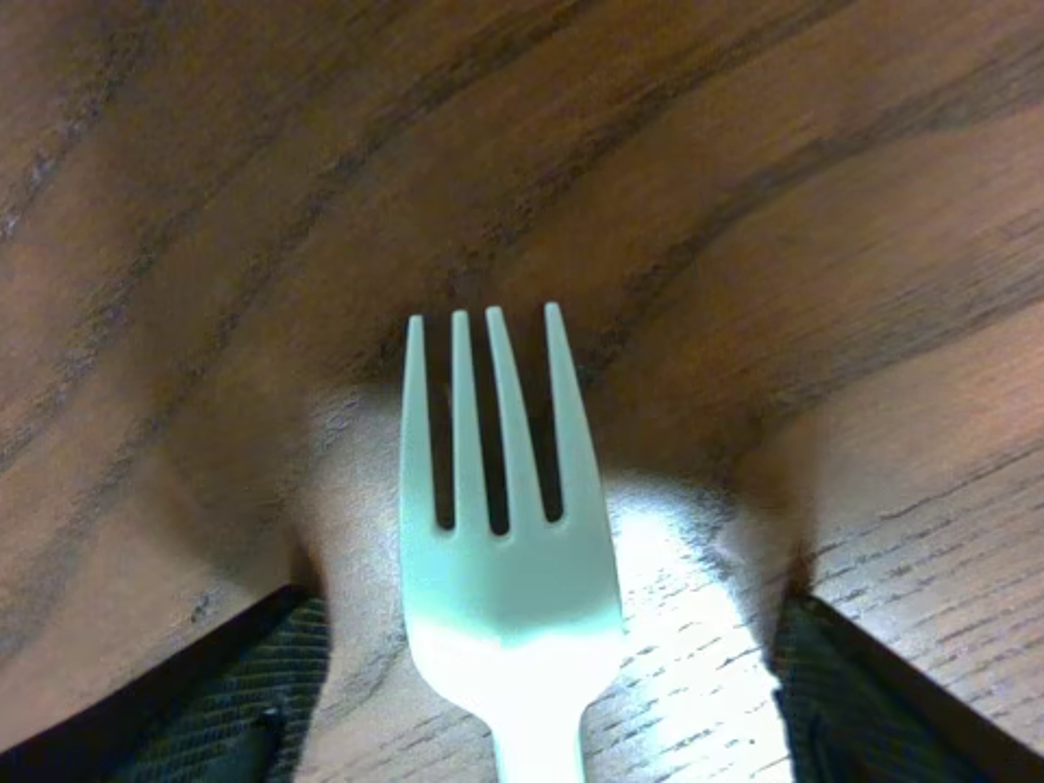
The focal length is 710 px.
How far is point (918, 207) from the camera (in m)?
0.07
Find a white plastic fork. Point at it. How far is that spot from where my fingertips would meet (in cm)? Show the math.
Where the fingertips would meet: at (544, 647), depth ≈ 9.5 cm
White plastic fork: at (512, 597), depth ≈ 8.1 cm
Forward = object depth - fingertip depth = 8.1 - 9.5 = -1.4 cm
Right of the fingertips ≈ -0.4 cm
Down from the fingertips ≈ -1.1 cm
Straight-line distance = √(forward² + right² + down²) = √((-1.4)² + (-0.4)² + (-1.1)²) = 1.8 cm
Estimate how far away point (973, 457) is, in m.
0.09
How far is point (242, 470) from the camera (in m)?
0.09
